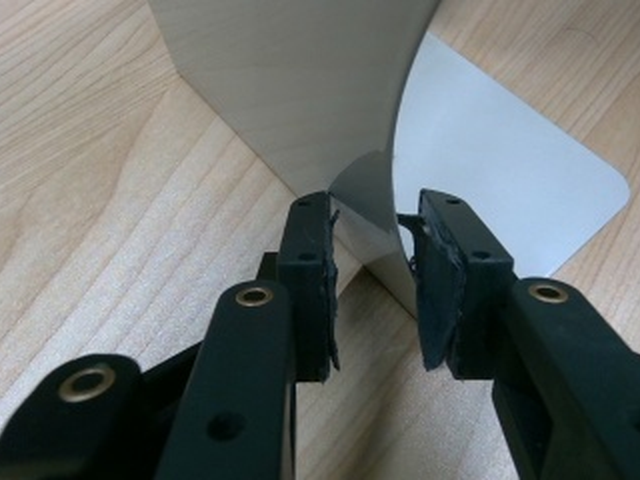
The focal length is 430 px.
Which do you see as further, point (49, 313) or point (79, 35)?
point (79, 35)

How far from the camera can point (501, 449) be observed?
9.6 cm

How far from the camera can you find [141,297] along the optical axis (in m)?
0.117

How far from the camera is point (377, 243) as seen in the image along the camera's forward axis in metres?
0.097

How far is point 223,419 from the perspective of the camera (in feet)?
0.170

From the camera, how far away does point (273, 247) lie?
0.123 meters

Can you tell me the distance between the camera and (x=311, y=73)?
8.3 centimetres

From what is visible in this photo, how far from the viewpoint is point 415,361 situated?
0.348ft

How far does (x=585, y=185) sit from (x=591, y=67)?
0.057 meters

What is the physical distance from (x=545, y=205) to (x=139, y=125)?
132 mm

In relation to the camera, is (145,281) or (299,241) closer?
(299,241)

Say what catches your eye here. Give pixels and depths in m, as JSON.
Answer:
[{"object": "rack", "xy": [369, 201], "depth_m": 0.090}, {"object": "flat base plate", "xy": [511, 171], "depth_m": 0.132}]

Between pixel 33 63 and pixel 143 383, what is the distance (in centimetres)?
15.2

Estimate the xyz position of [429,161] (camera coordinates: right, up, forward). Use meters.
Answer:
(0.035, 0.025, 0.135)

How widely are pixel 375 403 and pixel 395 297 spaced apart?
2.7 cm

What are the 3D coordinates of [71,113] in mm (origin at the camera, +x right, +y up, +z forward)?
(-83, 43, 150)

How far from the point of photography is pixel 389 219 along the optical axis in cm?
8.8

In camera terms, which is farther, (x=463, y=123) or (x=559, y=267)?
(x=463, y=123)
